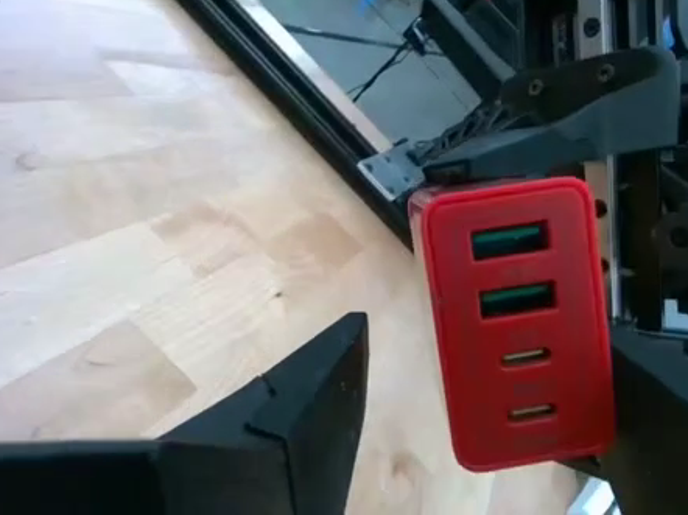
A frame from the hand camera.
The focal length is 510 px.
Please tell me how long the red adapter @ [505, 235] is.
~4.5 cm
